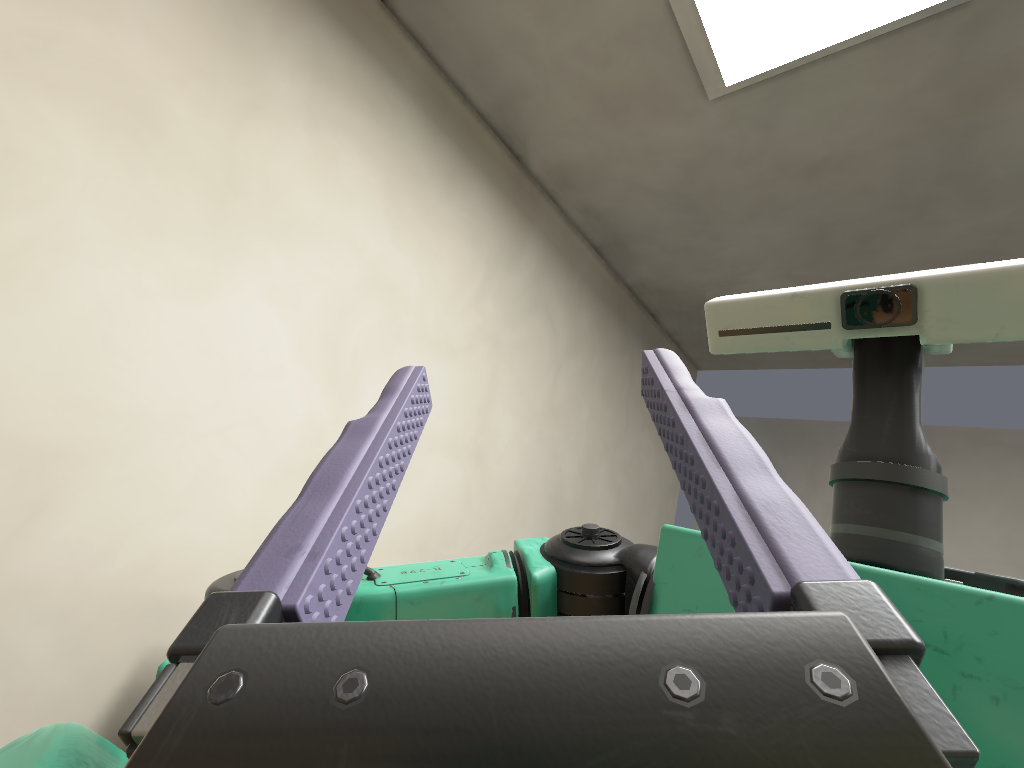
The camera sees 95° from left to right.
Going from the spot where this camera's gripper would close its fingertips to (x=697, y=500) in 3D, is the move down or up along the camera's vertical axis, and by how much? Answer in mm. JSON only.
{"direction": "down", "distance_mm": 28}

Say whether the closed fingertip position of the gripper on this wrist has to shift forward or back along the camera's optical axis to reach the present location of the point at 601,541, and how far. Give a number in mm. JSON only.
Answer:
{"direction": "forward", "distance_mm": 233}

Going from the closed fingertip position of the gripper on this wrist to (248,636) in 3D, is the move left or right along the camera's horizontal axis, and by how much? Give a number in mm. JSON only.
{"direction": "left", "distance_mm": 42}

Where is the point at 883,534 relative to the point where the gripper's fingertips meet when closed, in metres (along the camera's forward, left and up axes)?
(0.132, -0.228, -0.097)

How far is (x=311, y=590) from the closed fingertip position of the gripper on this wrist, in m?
0.10

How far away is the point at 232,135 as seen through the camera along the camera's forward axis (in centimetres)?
123.3

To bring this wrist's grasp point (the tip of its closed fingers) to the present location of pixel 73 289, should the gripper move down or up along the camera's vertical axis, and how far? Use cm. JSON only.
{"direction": "up", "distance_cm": 19.9}

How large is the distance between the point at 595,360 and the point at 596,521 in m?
0.88

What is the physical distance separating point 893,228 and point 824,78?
31.89 inches

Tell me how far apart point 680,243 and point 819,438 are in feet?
8.83

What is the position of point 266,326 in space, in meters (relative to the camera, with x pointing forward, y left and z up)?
(1.297, 0.673, 0.158)

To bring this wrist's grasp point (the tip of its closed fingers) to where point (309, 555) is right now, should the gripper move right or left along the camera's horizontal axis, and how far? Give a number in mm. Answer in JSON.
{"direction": "left", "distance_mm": 45}

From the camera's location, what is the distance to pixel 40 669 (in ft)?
3.18

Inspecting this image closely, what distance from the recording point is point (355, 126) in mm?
1496

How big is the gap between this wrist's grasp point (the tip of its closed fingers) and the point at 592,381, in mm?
2419

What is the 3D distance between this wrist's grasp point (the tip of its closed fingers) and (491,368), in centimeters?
179.8

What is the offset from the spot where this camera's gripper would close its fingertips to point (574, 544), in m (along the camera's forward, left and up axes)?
(0.225, -0.044, -0.135)

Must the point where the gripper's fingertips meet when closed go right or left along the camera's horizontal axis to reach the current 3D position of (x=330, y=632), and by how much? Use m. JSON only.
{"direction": "left", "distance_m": 0.031}

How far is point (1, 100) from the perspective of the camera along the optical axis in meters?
0.93

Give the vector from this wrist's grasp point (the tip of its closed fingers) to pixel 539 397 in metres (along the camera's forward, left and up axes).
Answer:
(2.036, -0.121, -0.065)
